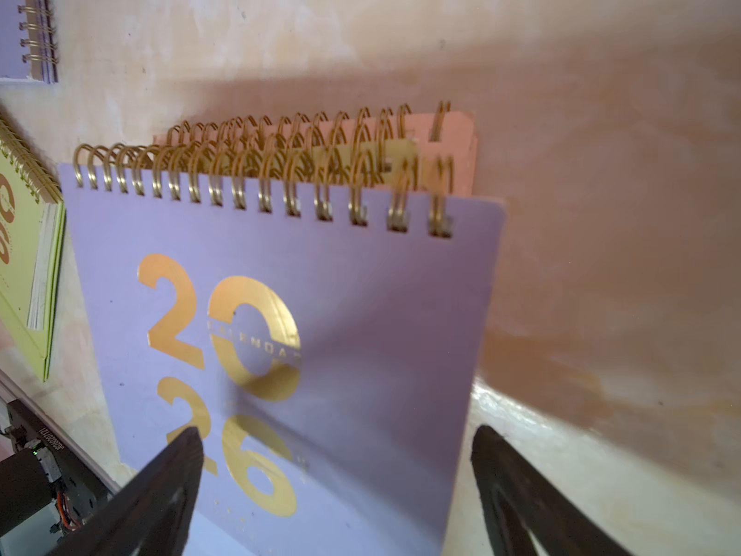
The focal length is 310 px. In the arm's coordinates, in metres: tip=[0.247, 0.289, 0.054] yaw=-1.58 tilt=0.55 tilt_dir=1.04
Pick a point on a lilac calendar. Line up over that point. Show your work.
Lilac calendar: at (281, 331)
Going straight down, the gripper lands at: (335, 447)
Offset right in the picture: about -0.014 m
Offset up in the picture: about 0.035 m
Picture right, in the arm's axes = (cos(yaw), sin(yaw)) = (cos(-1.58), sin(-1.58)) = (-0.009, -1.000)
Picture up, in the arm's axes = (-sin(yaw), cos(yaw)) = (1.000, -0.009)
Move = offset right * picture right + offset up * picture up = -0.014 * (-0.009, -1.000) + 0.035 * (1.000, -0.009) = (0.035, 0.014) m
Goal = tip + move = (0.247, 0.289) + (0.035, 0.014) = (0.282, 0.303) m
Distance to move = sqrt(0.035^2 + 0.014^2) = 0.038 m
Already lined up (within 0.02 m)? 0.038 >= 0.02, so no
